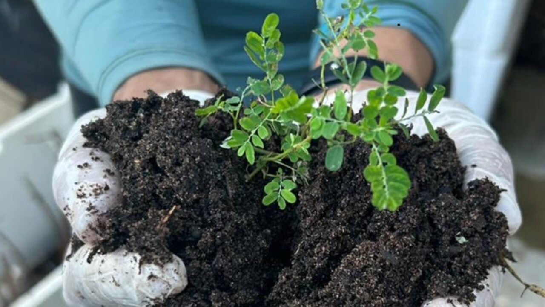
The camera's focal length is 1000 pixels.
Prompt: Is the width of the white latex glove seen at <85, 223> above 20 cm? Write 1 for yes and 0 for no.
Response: 0

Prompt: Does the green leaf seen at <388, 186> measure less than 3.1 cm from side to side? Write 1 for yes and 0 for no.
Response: 1

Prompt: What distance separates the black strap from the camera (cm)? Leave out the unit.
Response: 62.8

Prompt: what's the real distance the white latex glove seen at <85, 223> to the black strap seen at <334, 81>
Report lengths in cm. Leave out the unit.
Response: 19.8

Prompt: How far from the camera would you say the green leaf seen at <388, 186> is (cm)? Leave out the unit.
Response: 44.7

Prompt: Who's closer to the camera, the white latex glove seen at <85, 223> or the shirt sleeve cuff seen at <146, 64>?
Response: white latex glove

